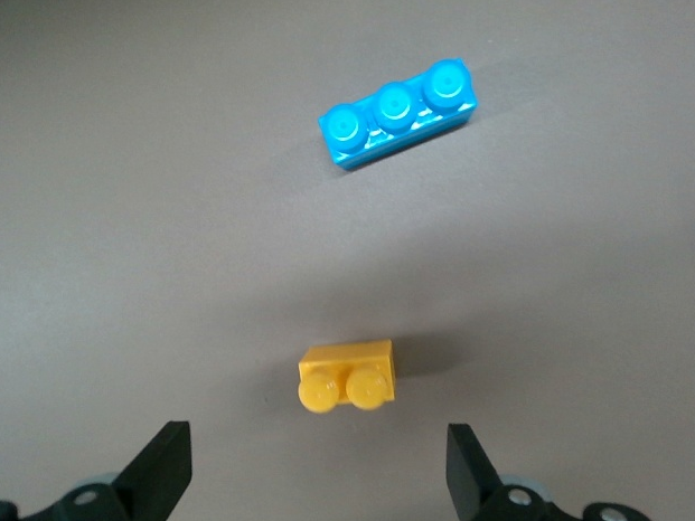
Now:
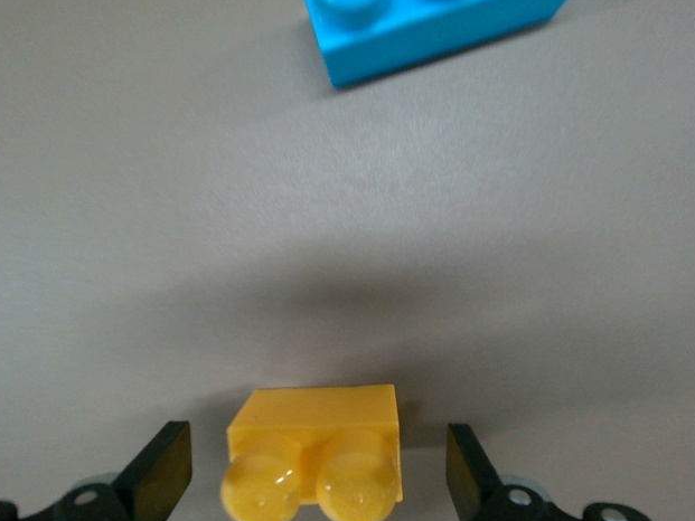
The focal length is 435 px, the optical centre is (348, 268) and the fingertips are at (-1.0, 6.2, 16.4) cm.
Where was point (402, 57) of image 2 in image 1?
[381, 153]
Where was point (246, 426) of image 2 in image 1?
[308, 362]
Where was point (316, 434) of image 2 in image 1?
[345, 364]
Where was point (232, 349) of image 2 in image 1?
[296, 323]
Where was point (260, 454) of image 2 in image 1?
[316, 374]
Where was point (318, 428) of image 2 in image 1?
[346, 362]
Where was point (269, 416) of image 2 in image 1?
[320, 357]
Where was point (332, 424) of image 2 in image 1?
[353, 359]
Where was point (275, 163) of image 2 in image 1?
[313, 216]
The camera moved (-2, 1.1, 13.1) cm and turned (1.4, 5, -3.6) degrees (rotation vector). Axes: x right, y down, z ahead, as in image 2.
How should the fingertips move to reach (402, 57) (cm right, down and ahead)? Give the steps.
Match in image 1: (381, 153)
Lens distortion: small
Corrected for the turn = (381, 153) rotated by (-1.4, -5, 3.6) degrees = (350, 166)
Parallax in y = 166 - 57 = 109 px
Pixels from centre = 166 - 268 = -102 px
Depth = (focal length * move down - pixels from centre * move ahead) / parallax = (435 * 1.1 - (-102) * 13.1) / 109 = (478.5 - (-1336.2)) / 109 = 1814.7 / 109 = 16.6 cm
Right of the camera = (x - centre x) * depth / focal length = (402 - 348) * 16.6 / 435 = 2.1 cm
Down from the camera = (y - centre y) * depth / focal length = (57 - 268) * 16.6 / 435 = -8.1 cm
From the fingertips = (right, down, depth) - fingertips = (2.1, -8.1, 16.6) - (-1.0, 6.2, 16.4) = (3.1, -14.3, 0.2) cm
Between the fingers? no
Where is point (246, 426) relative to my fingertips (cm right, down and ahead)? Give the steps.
Match in image 1: (308, 362)
Lens distortion: small
Corrected for the turn = (308, 362) rotated by (-1.4, -5, 3.6) degrees = (263, 370)
Parallax in y = 370 - 426 = -56 px
Pixels from centre = 370 - 268 = 102 px
Depth = (focal length * move down - pixels from centre * move ahead) / parallax = (435 * 1.1 - 102 * 13.1) / (-56) = (478.5 - 1336.2) / (-56) = -857.7 / (-56) = 15.3 cm
Right of the camera = (x - centre x) * depth / focal length = (246 - 348) * 15.3 / 435 = -3.6 cm
Down from the camera = (y - centre y) * depth / focal length = (426 - 268) * 15.3 / 435 = 5.6 cm
From the fingertips = (right, down, depth) - fingertips = (-3.6, 5.6, 15.3) - (-1.0, 6.2, 16.4) = (-2.6, -0.6, -1.1) cm
Between the fingers? maybe
